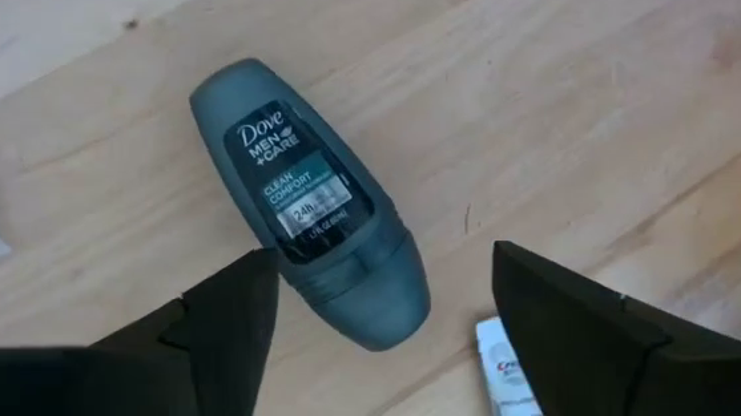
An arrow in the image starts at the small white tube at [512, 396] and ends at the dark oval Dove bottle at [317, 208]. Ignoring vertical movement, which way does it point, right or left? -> left
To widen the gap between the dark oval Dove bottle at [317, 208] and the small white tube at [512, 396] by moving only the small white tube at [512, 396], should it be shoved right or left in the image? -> right
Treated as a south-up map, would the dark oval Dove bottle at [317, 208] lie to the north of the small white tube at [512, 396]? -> no
